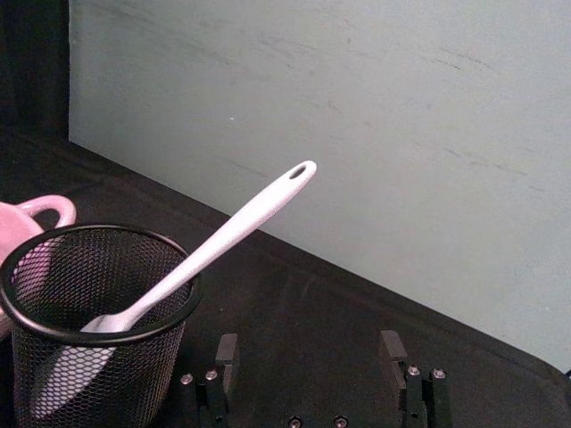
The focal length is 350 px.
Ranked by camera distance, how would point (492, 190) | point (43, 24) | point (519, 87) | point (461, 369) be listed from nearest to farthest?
point (461, 369), point (519, 87), point (492, 190), point (43, 24)

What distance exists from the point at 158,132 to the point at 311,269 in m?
0.56

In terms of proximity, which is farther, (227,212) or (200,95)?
(227,212)

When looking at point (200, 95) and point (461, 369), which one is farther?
point (200, 95)

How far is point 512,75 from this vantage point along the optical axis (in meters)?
0.57

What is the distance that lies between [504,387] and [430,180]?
403 mm

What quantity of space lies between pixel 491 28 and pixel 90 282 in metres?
0.65

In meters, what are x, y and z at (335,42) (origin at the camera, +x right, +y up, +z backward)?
(0.089, 0.308, -0.625)

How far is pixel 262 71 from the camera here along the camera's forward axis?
0.68m

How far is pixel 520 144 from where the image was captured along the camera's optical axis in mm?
601

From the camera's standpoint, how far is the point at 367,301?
1.278ft

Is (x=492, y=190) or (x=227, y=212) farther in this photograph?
(x=227, y=212)

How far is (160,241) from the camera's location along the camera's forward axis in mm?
215

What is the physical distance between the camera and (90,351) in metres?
0.15

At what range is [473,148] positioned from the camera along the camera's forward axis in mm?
623

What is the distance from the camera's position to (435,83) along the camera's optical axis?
0.60 metres

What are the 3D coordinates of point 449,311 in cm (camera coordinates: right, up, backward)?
(35.3, -21.0, -75.2)

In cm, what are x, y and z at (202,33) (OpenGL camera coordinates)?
(-16.4, 35.8, -68.8)

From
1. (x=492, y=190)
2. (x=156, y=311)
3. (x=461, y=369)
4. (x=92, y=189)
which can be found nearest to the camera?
(x=156, y=311)

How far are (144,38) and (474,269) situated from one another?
82.9cm

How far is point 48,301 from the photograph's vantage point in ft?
0.67

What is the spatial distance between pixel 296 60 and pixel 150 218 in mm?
429

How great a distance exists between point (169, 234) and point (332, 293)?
0.19m
